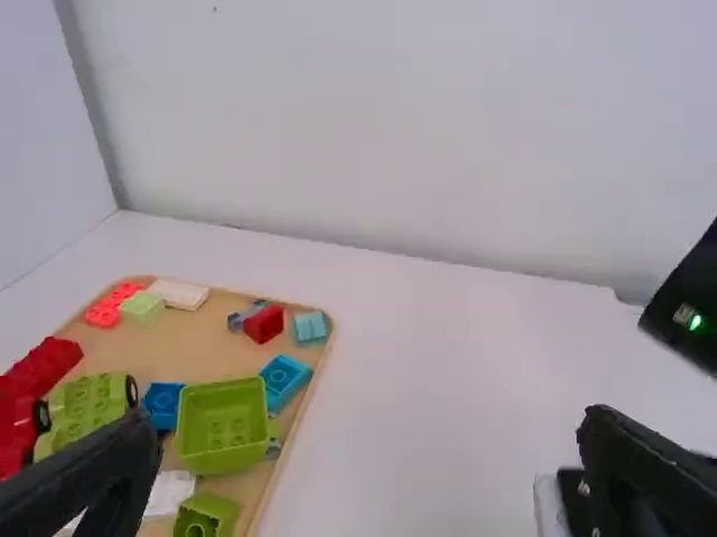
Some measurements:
Q: Less than 30 centimeters between the lens and pixel (584, 289)? Answer yes or no.
A: No
Q: Less than 20 centimeters between the lens and pixel (24, 71)? Answer yes or no.
A: No
Q: Less than 6 centimeters between the lens and pixel (618, 439)? Answer yes or no.
A: No
Q: Less than 100 centimeters between the lens and pixel (654, 214)? Answer yes or no.
A: Yes
